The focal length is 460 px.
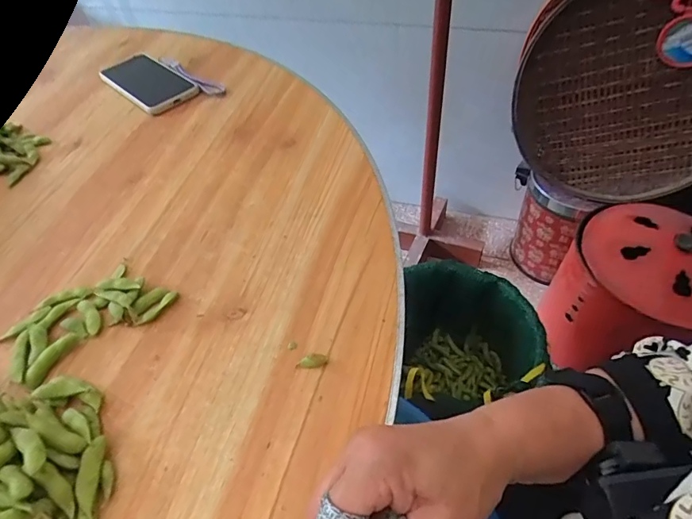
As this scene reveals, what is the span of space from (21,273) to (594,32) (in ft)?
3.829

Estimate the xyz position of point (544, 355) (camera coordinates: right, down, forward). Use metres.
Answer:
(0.331, 0.161, 0.759)

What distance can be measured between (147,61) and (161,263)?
16.26 inches

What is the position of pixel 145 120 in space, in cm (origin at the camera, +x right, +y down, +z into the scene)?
(-26.0, -18.0, 59.0)

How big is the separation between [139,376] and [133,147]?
31.9 centimetres

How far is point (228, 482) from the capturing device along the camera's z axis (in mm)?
297

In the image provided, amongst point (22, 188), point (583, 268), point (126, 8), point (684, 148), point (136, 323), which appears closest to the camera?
point (136, 323)

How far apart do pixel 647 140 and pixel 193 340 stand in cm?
115.7

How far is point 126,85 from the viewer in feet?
2.103

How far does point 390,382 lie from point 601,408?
0.442 feet

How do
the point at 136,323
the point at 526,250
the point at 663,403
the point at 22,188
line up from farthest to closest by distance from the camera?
the point at 526,250 > the point at 22,188 > the point at 136,323 > the point at 663,403

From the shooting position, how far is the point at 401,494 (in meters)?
0.219

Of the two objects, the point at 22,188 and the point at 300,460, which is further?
the point at 22,188

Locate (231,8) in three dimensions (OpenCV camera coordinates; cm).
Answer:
(-41.2, -90.3, 163.8)

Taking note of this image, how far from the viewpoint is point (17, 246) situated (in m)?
0.460

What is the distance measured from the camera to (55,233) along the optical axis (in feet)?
1.535

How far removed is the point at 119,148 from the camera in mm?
553

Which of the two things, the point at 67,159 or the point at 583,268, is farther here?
the point at 583,268

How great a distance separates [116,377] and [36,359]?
0.216 ft

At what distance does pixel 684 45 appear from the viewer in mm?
1025

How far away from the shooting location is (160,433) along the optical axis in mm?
321

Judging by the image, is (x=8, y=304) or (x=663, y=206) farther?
(x=663, y=206)

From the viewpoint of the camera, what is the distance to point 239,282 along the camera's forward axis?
1.321ft
